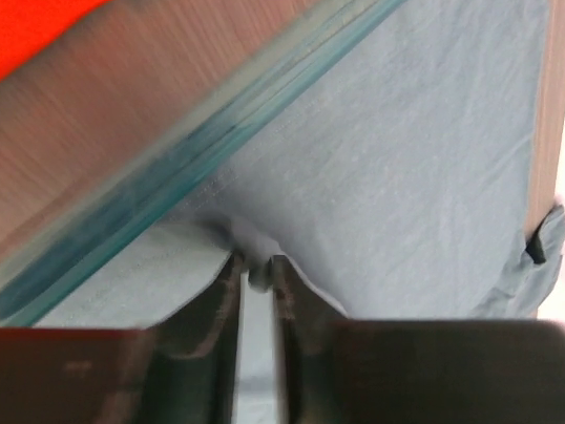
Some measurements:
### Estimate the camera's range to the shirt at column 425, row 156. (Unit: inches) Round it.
12 in.

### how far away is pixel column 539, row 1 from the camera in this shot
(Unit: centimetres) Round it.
Close to 30 cm.

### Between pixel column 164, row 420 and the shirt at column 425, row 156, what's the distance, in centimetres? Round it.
Roughly 28 cm in a straight line.

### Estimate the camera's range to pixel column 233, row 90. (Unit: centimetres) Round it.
Maybe 18 cm.

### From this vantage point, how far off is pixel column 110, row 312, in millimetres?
The camera is 184 mm from pixel column 110, row 312.

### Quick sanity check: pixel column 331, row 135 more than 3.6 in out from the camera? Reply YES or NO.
YES

